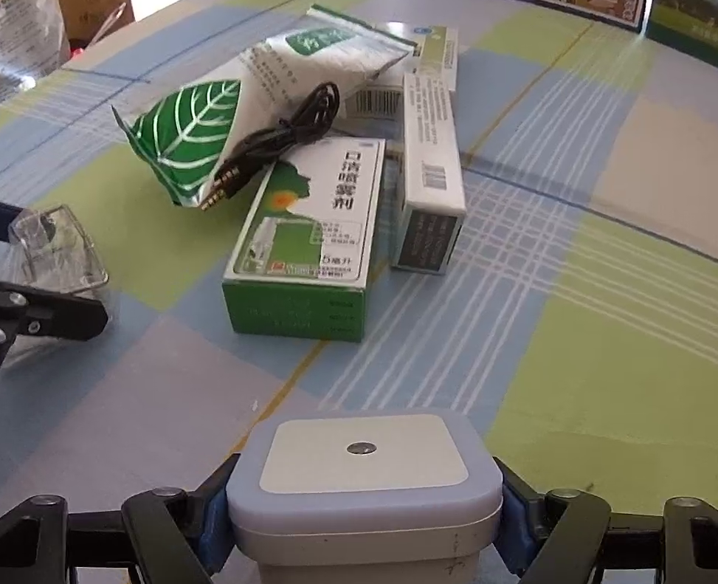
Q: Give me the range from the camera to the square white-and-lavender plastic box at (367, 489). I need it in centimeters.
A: 10.2 cm.
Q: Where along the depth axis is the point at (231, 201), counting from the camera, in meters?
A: 0.291 m.
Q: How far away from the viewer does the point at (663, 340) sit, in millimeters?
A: 222 mm.
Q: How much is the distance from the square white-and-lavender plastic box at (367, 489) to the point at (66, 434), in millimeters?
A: 150 mm.
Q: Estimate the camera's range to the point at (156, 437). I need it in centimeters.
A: 19.3 cm.
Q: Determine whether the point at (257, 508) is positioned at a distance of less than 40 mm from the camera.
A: No.
